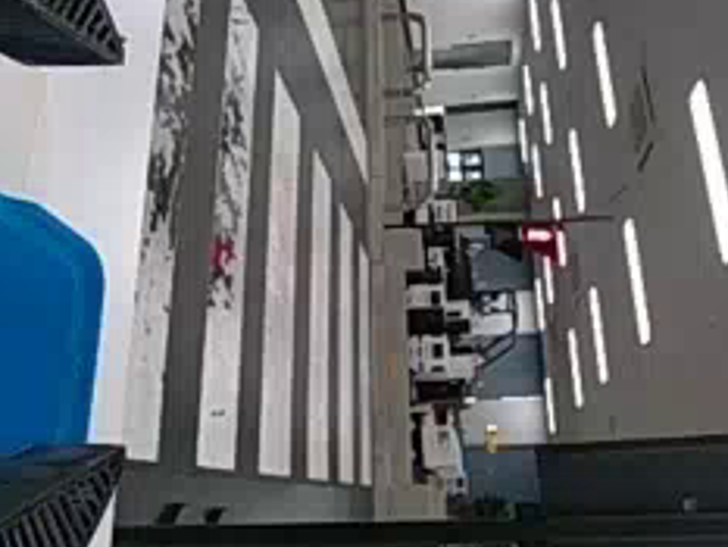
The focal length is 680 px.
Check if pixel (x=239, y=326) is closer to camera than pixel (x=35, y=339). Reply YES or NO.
NO
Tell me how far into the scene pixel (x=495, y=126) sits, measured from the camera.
6.47 metres
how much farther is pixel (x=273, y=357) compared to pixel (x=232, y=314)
0.53 metres
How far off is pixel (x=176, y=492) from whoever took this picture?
2.32 metres
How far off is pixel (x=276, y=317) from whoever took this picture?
3.58 metres
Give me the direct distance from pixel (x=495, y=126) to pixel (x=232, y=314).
4.26 metres
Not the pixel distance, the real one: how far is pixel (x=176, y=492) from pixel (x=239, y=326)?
0.88 metres
